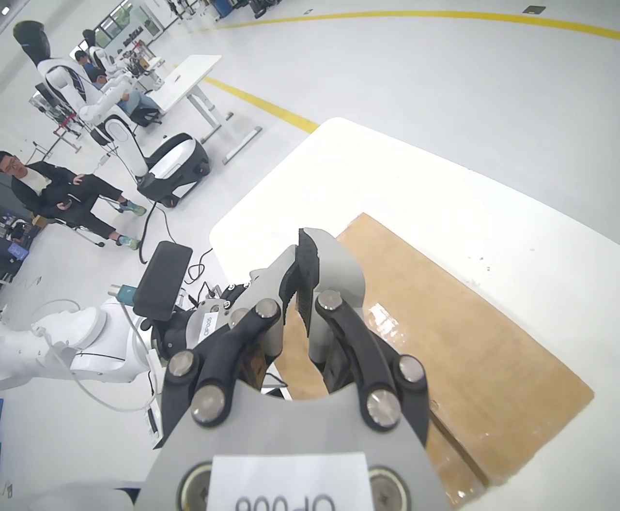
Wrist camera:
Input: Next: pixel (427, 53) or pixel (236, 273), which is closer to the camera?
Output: Pixel (236, 273).
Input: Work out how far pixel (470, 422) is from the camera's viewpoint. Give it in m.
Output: Approximately 0.20 meters.
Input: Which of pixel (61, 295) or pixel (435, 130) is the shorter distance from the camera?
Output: Pixel (435, 130).
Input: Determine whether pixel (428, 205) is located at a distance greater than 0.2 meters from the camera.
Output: Yes.
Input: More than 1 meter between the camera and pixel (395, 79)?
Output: Yes.
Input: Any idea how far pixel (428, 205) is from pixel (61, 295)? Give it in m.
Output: Approximately 3.69 meters.
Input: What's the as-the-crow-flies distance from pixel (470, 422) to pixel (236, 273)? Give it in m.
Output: Approximately 0.57 meters.
